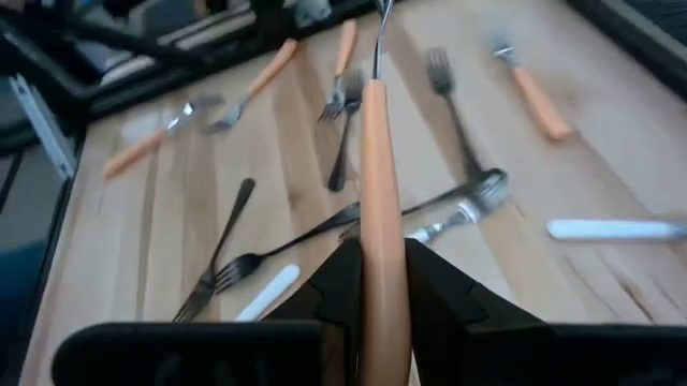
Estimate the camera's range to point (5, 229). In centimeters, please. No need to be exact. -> 50 centimeters.
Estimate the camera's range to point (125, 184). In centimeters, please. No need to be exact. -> 48 centimeters.
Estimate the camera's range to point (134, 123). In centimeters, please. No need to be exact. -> 55 centimeters.
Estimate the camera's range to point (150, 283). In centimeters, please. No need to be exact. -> 38 centimeters.
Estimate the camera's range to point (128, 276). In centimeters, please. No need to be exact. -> 40 centimeters.
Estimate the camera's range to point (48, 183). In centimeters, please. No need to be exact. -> 52 centimeters.
